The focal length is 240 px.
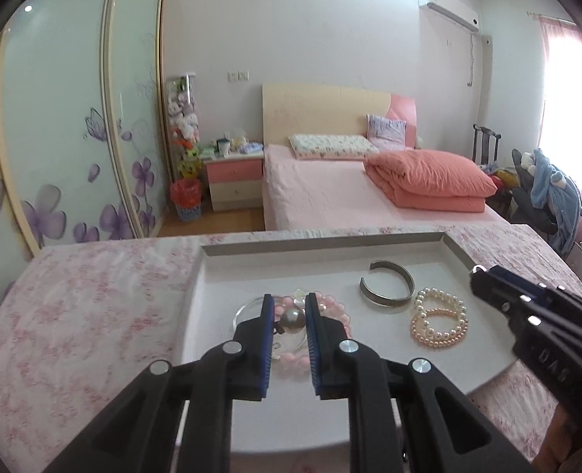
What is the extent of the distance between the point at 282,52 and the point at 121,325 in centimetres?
216.8

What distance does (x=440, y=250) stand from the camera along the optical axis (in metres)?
0.290

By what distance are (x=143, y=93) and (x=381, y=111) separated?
79.47 inches

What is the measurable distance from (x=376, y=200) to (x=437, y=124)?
6.036ft

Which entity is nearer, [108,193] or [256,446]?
[256,446]

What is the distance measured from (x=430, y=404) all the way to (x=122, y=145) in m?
1.624

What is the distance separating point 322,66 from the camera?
5.550 feet

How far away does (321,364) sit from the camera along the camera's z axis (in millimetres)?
71

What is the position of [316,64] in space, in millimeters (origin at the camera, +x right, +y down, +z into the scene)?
(224, -1492, 1683)

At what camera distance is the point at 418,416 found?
4.4 cm

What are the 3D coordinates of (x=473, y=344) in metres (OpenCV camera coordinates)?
(0.188, 0.109, 0.173)

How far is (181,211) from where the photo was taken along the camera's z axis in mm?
1752

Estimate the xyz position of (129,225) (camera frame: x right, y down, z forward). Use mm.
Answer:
(-1031, -77, 1276)

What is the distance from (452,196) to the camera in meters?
1.028

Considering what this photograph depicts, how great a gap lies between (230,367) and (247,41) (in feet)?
7.309

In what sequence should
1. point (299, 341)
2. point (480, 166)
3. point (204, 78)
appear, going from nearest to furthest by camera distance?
point (299, 341) → point (204, 78) → point (480, 166)

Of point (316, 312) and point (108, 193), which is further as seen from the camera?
point (108, 193)

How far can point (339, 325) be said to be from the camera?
0.091 meters

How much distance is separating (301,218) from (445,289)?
77.0cm

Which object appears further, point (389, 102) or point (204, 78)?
point (389, 102)

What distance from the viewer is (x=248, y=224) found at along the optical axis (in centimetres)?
176.9

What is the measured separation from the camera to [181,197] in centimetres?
169.4

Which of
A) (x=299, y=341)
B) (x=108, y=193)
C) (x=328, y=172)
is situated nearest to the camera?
(x=299, y=341)
